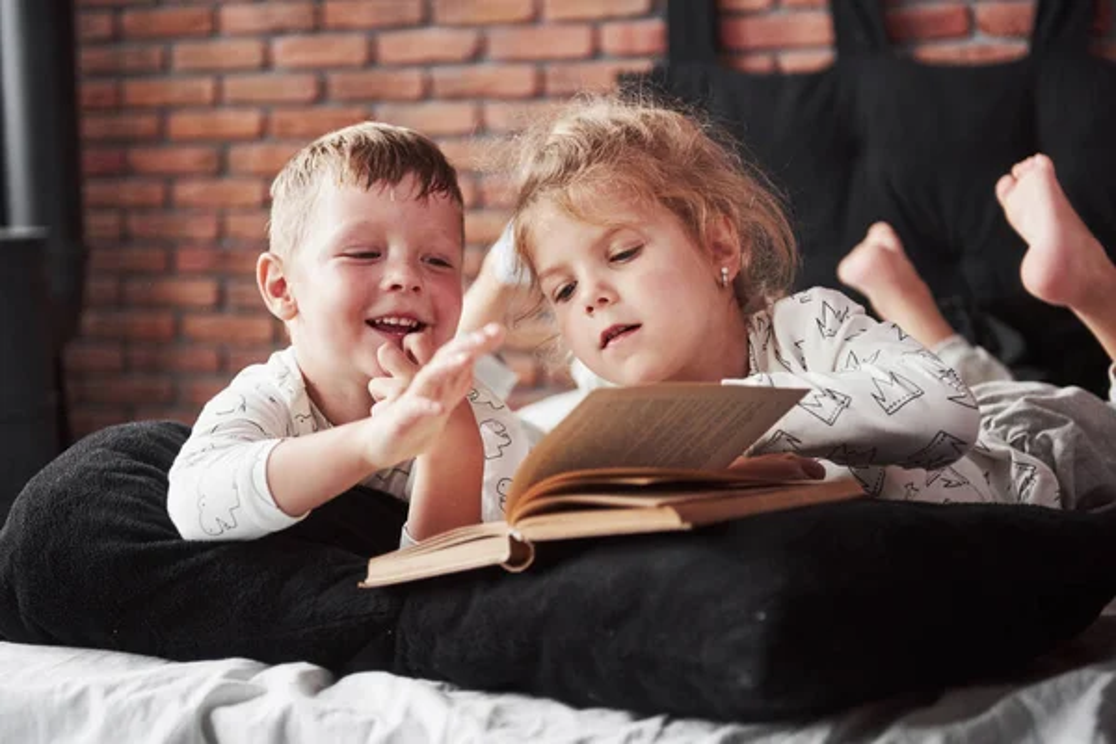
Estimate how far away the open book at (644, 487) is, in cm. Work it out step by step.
Endpoints: (360, 585), (852, 477)
True size ≈ 37.6 cm
Apparent size = sqrt((852 - 360)^2 + (585 - 477)^2) = 504 px
Focal length ≈ 1420 px
Depth = focal length * true size / apparent size = 1420 * 37.6 / 504 = 105.9 cm
